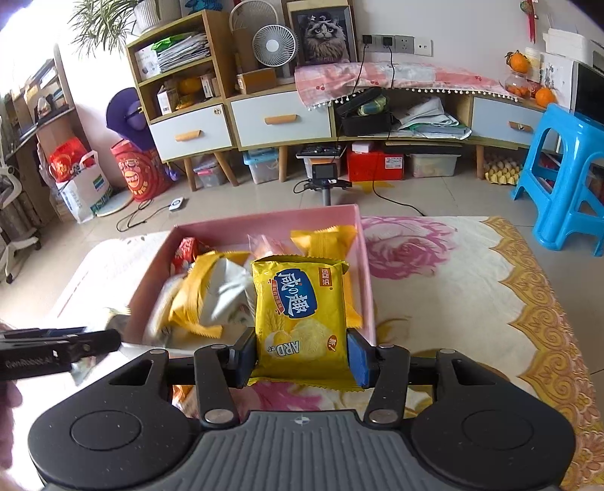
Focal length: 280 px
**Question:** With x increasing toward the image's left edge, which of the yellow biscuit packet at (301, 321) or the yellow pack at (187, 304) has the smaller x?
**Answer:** the yellow biscuit packet

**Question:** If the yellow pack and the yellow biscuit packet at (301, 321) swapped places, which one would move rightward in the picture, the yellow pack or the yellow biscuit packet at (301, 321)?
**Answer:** the yellow pack

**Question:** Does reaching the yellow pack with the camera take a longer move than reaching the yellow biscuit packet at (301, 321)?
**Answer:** yes

